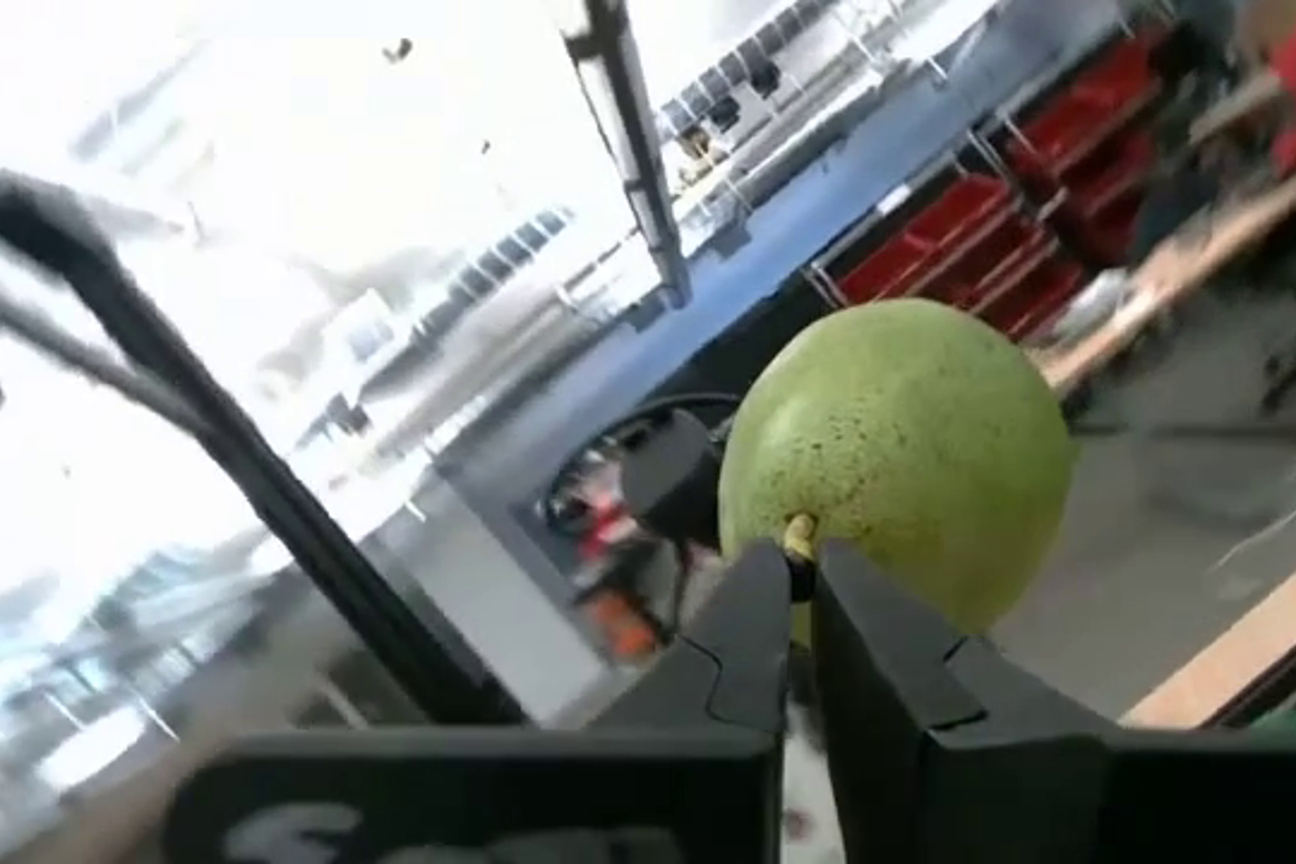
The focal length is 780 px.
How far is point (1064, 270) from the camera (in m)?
4.374
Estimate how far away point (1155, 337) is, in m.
4.698
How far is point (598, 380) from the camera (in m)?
4.869
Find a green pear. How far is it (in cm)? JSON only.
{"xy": [901, 442], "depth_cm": 13.3}
